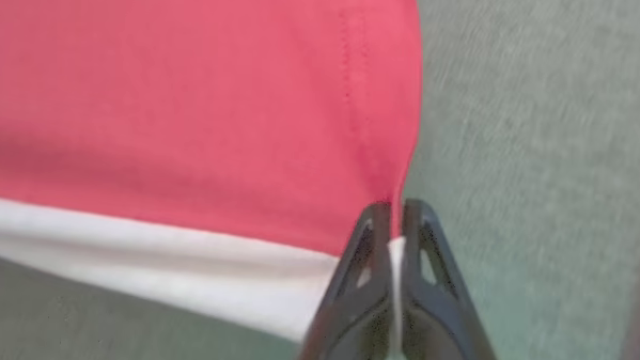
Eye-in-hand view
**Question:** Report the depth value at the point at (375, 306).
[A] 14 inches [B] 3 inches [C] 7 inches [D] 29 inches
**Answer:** [B] 3 inches

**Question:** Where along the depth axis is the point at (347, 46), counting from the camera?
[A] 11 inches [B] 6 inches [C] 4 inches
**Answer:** [B] 6 inches

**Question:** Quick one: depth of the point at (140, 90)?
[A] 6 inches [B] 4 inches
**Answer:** [A] 6 inches

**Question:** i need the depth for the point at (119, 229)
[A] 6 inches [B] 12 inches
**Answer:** [A] 6 inches

